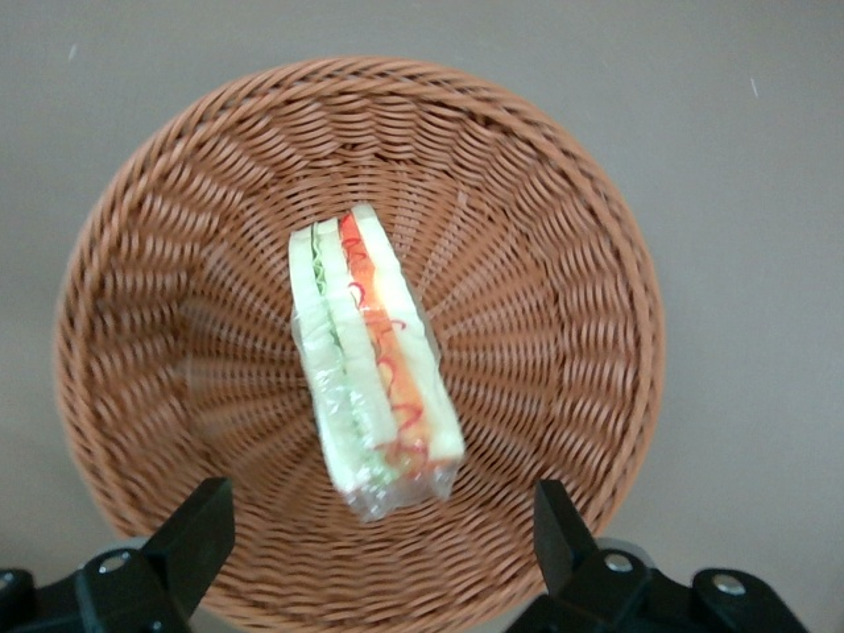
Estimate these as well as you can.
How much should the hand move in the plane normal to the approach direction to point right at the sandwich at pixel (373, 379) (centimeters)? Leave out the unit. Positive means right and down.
(-0.7, -2.8)
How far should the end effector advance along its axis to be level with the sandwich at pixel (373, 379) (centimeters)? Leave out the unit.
2.9
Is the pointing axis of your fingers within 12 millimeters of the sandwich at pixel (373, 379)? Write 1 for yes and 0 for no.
0
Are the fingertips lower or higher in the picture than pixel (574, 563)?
higher
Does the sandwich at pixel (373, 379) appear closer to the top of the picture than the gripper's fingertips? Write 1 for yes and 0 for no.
1
